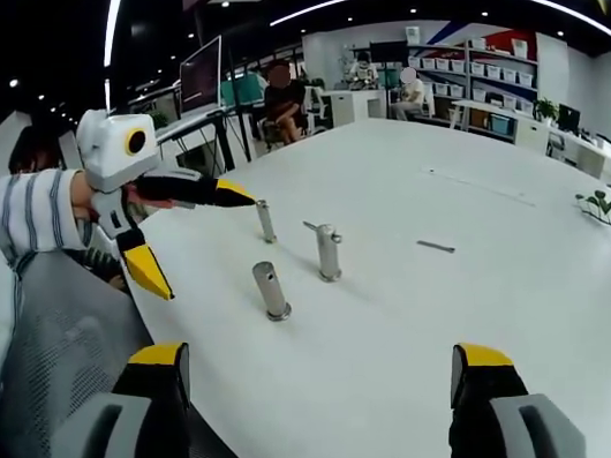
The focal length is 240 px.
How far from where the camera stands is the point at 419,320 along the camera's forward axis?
0.208m

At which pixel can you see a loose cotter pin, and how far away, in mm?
[434, 247], 290 mm

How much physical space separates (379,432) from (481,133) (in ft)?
17.031

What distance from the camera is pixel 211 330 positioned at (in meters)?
0.232

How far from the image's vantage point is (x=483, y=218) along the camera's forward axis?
32.5 cm

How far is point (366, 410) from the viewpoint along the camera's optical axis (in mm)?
147

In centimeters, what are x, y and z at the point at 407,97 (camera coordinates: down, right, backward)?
(-228.6, 174.0, -351.7)

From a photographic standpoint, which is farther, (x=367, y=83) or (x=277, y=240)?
(x=367, y=83)

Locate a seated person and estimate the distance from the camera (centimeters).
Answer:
(283, 100), 216.3 centimeters

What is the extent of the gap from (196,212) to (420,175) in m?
0.481

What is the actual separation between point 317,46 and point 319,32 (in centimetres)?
41.4

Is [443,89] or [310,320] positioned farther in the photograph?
[443,89]

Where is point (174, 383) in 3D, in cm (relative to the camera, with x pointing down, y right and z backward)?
(5.2, -4.5, -6.3)

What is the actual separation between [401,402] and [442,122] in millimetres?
4839

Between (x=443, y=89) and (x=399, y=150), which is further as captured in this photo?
(x=443, y=89)

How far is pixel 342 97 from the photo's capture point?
318.9 cm

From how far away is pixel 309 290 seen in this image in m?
0.266

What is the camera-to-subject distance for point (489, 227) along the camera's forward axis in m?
0.303

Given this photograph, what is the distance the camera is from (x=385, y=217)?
364 mm
